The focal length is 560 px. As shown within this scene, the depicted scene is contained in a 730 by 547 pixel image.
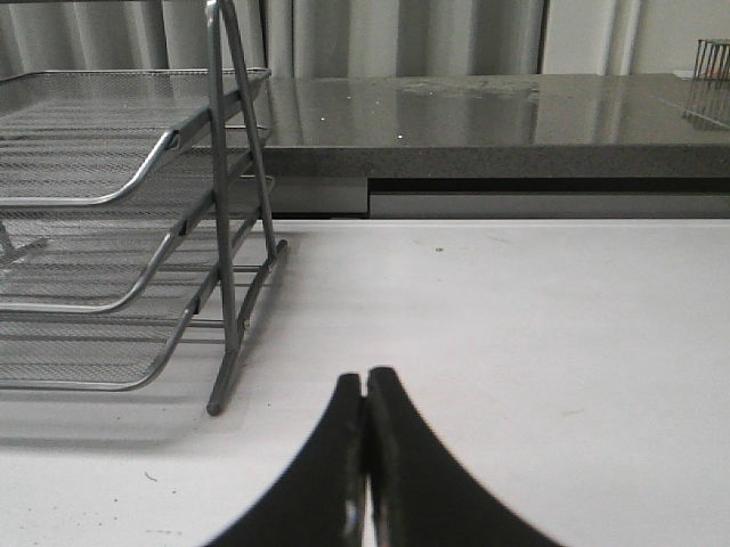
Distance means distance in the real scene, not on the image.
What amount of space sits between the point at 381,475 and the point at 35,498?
329 millimetres

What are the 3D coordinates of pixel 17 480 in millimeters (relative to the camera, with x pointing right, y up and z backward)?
(-206, -132, -339)

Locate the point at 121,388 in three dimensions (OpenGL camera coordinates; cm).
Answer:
(-14.6, -7.8, -34.5)

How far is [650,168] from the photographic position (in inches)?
25.24

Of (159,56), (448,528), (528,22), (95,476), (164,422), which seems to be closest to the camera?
(448,528)

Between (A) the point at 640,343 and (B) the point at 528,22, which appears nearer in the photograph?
(A) the point at 640,343

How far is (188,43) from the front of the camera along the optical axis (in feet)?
4.096

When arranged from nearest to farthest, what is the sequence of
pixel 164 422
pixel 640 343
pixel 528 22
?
pixel 164 422
pixel 640 343
pixel 528 22

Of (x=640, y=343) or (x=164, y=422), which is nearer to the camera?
(x=164, y=422)

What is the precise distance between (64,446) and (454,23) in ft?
3.593

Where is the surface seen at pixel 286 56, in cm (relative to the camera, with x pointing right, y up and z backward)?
(-16.4, 44.7, -123.7)

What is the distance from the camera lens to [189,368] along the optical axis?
0.435 meters

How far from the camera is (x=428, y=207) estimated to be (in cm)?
68.7

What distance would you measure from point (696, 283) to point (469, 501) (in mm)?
566

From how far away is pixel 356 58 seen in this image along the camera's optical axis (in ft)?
4.077

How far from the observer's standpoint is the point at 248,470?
343 millimetres

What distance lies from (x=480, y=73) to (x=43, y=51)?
98.1 centimetres

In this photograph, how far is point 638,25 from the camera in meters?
1.097

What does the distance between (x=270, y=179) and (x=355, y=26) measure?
2.394 feet

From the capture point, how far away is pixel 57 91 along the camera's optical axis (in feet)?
1.948

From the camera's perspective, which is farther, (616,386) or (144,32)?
(144,32)

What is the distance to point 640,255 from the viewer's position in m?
0.596

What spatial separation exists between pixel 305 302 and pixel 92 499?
9.54 inches
